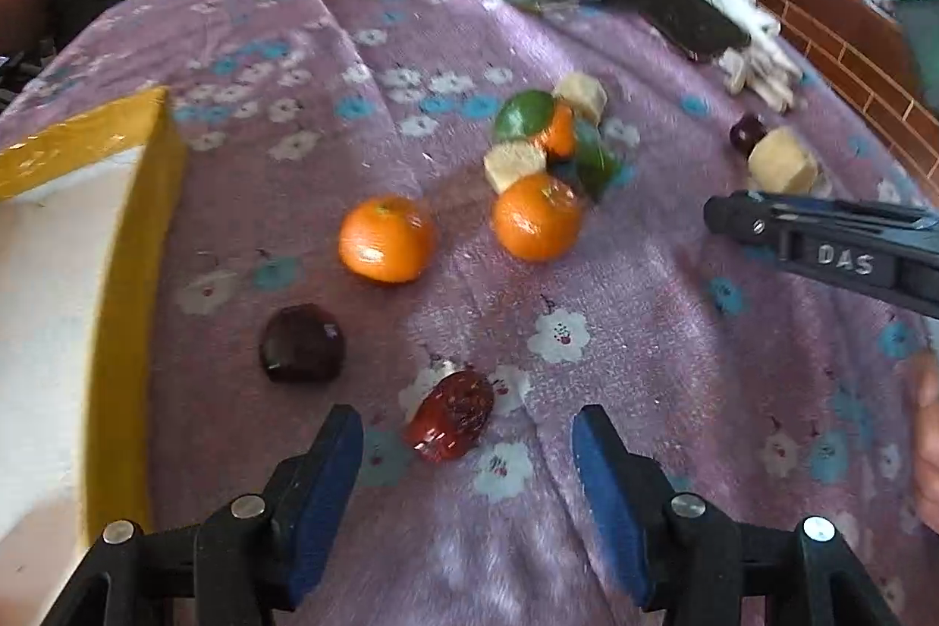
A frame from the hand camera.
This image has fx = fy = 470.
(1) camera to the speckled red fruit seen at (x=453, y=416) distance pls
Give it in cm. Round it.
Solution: ~14cm
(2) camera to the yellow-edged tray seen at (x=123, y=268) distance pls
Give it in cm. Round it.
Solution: ~14cm
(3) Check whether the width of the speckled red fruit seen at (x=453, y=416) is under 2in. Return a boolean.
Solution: true
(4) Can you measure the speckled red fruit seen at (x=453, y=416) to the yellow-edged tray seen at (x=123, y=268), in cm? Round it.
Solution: ~13cm
